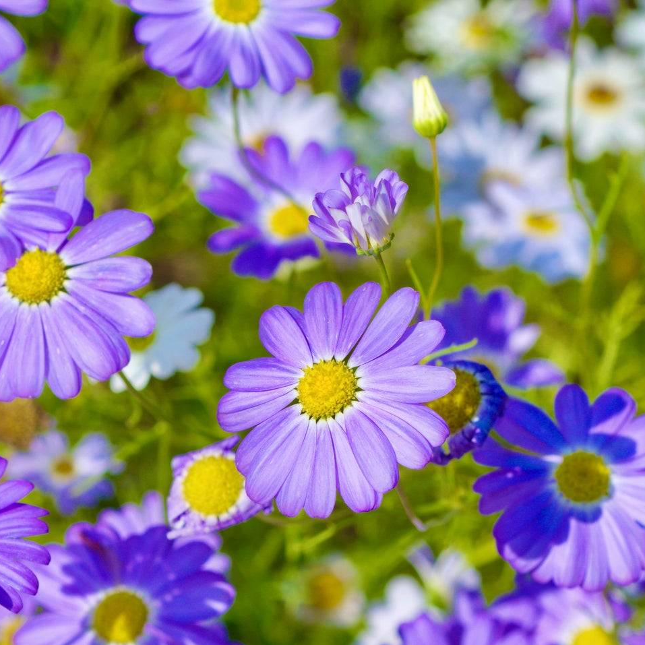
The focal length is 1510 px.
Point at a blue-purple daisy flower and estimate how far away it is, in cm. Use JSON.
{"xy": [336, 402], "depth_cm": 14.7}
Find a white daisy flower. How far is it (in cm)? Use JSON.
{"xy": [255, 129], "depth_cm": 23.6}
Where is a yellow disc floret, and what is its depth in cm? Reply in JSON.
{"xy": [213, 485], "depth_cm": 15.8}
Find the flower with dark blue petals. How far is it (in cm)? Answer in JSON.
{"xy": [584, 489], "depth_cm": 15.8}
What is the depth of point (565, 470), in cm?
15.8
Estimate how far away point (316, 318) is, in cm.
14.4
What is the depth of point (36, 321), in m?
0.152
